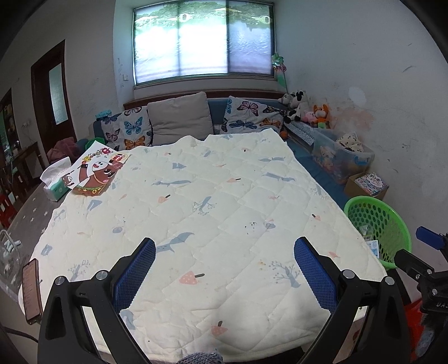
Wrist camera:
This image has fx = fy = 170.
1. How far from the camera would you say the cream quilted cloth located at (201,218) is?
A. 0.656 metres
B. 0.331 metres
B.
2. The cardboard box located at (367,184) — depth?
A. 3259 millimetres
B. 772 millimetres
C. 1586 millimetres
B.
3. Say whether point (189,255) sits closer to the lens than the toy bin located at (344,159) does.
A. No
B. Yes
B.
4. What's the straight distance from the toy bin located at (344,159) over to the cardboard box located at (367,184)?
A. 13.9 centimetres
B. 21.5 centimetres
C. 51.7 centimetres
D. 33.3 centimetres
B.
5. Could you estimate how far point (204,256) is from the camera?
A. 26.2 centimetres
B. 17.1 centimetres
A.
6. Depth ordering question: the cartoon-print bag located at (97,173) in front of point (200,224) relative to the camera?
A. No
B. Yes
A.
